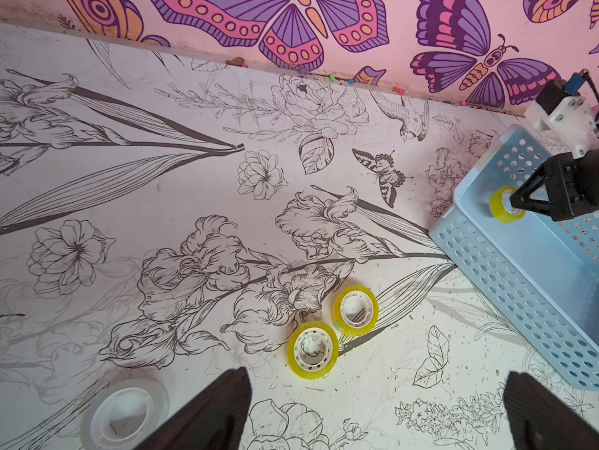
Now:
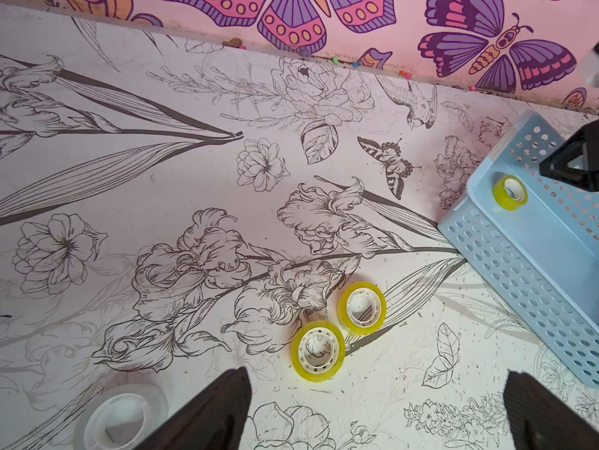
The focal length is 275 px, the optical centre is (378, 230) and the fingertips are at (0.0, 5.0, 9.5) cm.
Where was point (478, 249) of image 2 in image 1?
[466, 254]
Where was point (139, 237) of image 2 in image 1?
[145, 242]
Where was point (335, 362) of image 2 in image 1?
[328, 361]
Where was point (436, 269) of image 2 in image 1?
[427, 274]
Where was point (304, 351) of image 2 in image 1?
[300, 350]
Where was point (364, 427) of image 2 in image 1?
[356, 424]
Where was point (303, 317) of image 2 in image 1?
[299, 318]
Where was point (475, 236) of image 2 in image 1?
[464, 242]
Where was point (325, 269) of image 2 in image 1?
[321, 273]
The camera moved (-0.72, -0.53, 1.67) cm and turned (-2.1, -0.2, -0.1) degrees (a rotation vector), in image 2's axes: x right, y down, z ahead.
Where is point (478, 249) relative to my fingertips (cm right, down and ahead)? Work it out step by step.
In image 1: (466, 254)
Lens distortion: small
Corrected for the turn = (466, 254) rotated by (2.1, 0.2, 0.1) degrees = (467, 244)
Parallax in x = 467 − 478 = -11 px
Pixels from centre = 467 − 378 = 89 px
Depth = (focal length × move right − pixels from centre × move ahead) ÷ parallax = (275 × (-0.72) − 89 × 1.67) ÷ (-11) = (-198 − 148.63) ÷ (-11) = -346.63 ÷ (-11) = 31.5 cm
Right of the camera ≈ 11.4 cm
Down from the camera ≈ 2.0 cm
From the fingertips = (right, down, depth) − fingertips = (11.4, 2.0, 31.5) − (0.0, 5.0, 9.5) = (11.4, -3.0, 22.0) cm
Between the fingers? no
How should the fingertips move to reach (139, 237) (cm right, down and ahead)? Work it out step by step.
In image 1: (145, 242)
Lens distortion: small
Corrected for the turn = (145, 242) rotated by (2.1, 0.2, 0.1) degrees = (147, 231)
Parallax in x = 147 − 139 = 8 px, too small to triangulate
Estimated depth ≈ 24.5 cm
Right of the camera = (x − centre x) × depth ÷ focal length = (139 − 378) × 24.5 ÷ 275 = -21.3 cm
Down from the camera = (y − centre y) × depth ÷ focal length = (237 − 230) × 24.5 ÷ 275 = 0.6 cm
From the fingertips = (right, down, depth) − fingertips = (-21.3, 0.6, 24.5) − (0.0, 5.0, 9.5) = (-21.3, -4.4, 15.0) cm
Between the fingers? no
